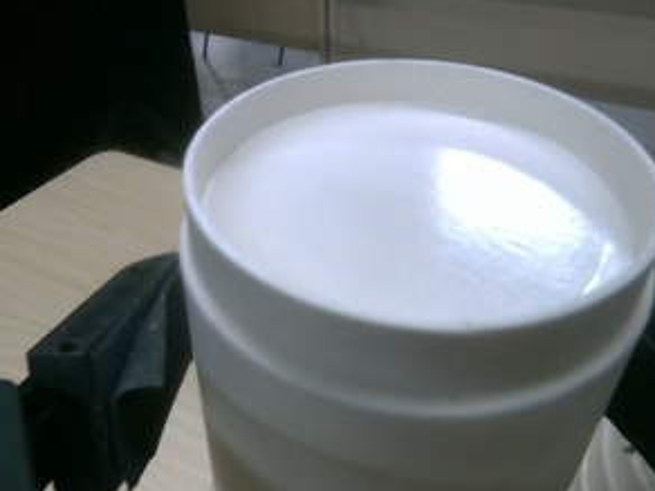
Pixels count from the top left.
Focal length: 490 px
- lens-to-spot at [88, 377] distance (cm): 6.3
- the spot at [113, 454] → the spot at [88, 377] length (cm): 1.3
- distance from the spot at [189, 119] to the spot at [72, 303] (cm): 112.4
